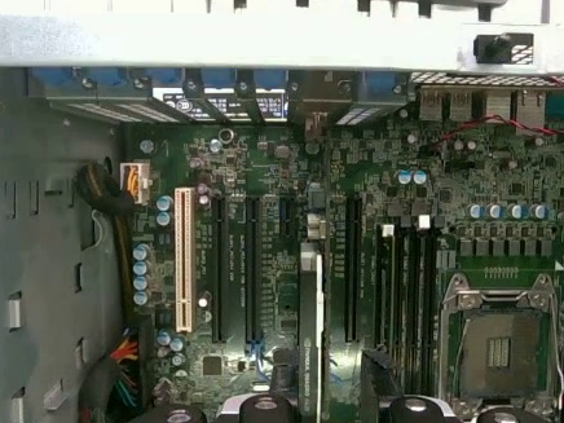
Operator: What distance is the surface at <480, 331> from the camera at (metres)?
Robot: 0.317 metres
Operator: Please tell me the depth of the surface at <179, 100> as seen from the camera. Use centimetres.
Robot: 21.6 centimetres
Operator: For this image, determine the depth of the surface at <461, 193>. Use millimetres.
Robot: 313 millimetres
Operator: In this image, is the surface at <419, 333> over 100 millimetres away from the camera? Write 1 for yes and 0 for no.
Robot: 1
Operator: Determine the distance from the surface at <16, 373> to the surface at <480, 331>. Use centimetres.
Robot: 25.7 centimetres
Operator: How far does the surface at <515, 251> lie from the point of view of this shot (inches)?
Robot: 12.2 inches
